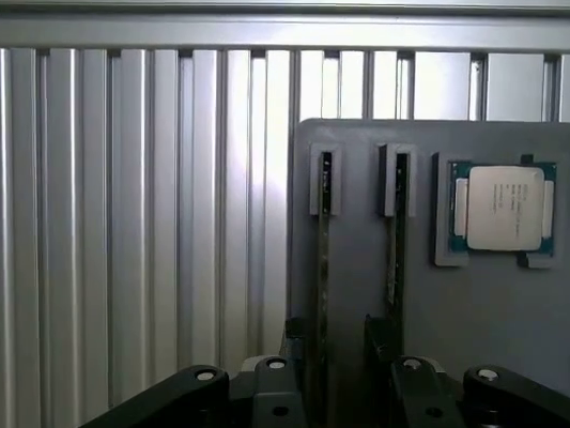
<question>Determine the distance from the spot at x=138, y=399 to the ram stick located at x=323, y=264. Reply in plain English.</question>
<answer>From the spot at x=138, y=399 to the ram stick located at x=323, y=264 it is 13.4 cm.</answer>
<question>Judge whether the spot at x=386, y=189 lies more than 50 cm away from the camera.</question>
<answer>No.</answer>
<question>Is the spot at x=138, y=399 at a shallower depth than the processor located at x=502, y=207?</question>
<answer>Yes.</answer>
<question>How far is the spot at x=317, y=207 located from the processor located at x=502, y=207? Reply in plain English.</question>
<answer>The real-world distance between the spot at x=317, y=207 and the processor located at x=502, y=207 is approximately 9.2 cm.</answer>
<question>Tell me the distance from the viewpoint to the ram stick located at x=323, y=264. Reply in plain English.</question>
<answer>Relative to the camera, the ram stick located at x=323, y=264 sits at a depth of 21.3 cm.</answer>
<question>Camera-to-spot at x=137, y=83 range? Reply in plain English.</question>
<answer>The spot at x=137, y=83 is at a depth of 23.0 cm.</answer>
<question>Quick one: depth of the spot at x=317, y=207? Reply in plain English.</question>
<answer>The spot at x=317, y=207 appears at a camera distance of 20.1 cm.</answer>
